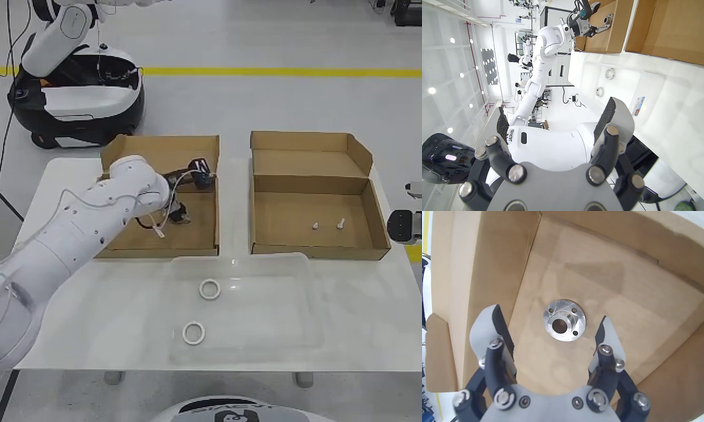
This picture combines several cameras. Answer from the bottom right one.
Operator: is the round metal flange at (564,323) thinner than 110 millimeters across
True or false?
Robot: True
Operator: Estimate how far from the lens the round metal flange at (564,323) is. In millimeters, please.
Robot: Roughly 147 millimeters
